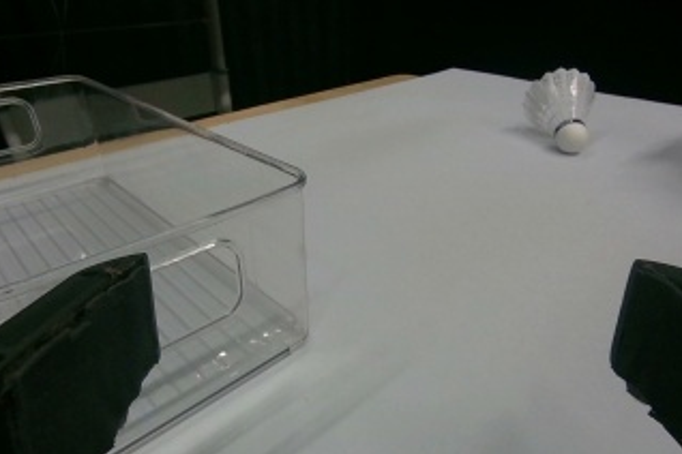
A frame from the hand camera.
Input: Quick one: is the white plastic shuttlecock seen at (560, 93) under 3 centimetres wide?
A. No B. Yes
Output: A.
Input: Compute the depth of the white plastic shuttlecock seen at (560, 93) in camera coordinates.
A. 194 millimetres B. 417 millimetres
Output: B.
